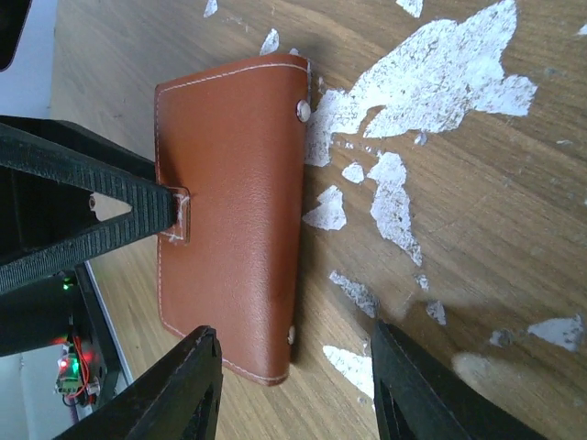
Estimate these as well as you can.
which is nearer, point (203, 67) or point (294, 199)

point (294, 199)

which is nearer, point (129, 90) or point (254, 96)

point (254, 96)

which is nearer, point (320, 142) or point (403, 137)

point (403, 137)

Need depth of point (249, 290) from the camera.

11.7 cm

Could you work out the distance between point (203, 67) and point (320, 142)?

8.7 cm

